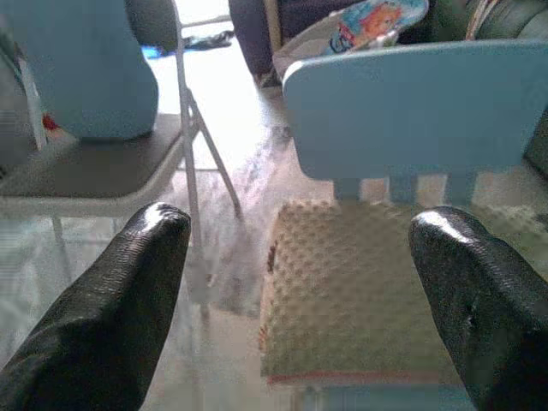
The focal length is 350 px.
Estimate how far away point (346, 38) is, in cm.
156.6
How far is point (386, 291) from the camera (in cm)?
46.0
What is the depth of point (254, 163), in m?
1.34
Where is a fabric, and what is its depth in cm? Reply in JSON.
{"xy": [345, 310], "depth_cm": 44.9}
